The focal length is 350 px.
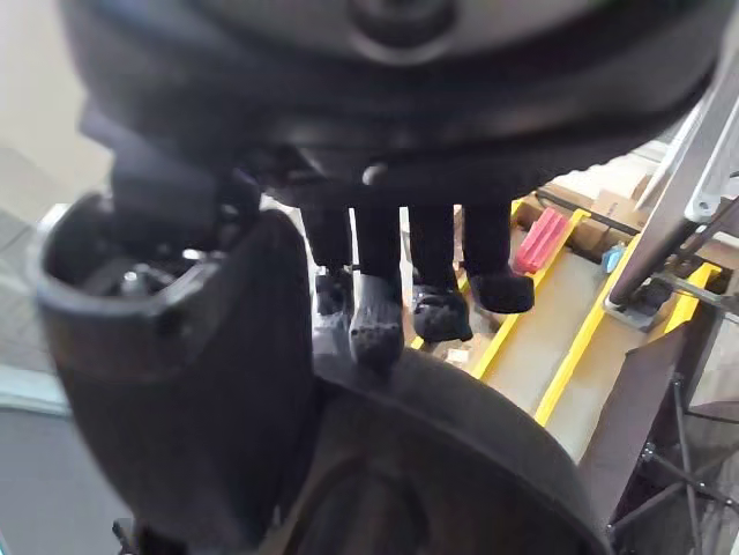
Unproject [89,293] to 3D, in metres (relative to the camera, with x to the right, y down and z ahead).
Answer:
(-0.038, 0.001, 0.045)

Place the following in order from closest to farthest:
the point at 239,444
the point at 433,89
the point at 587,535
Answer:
the point at 433,89, the point at 239,444, the point at 587,535

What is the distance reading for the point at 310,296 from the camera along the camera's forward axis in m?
0.074

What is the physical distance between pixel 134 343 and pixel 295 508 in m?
0.055

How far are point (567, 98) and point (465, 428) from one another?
0.087 m

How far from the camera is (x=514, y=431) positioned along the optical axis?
0.112 m

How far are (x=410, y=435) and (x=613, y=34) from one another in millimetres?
82

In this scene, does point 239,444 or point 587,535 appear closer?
point 239,444

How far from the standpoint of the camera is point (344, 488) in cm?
7.9

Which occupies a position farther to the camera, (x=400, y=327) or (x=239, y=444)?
(x=400, y=327)

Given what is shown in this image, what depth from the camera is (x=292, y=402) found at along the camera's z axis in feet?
0.258

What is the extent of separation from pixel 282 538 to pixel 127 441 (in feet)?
0.140

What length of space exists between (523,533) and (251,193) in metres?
0.115

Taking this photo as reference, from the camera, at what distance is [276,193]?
0.067 m

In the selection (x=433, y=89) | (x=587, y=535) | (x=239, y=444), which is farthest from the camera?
(x=587, y=535)

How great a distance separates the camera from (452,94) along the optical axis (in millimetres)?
48

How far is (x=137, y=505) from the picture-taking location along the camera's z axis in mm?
74

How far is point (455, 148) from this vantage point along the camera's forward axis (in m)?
0.056

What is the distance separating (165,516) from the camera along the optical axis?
0.074 meters

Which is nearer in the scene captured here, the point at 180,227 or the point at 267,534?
the point at 180,227

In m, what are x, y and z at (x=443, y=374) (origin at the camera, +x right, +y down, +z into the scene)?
(0.021, 0.026, 0.105)

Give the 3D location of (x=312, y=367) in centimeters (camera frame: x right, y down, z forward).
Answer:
(-1.5, 1.9, 8.4)

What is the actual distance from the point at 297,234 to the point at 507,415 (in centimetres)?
9.3
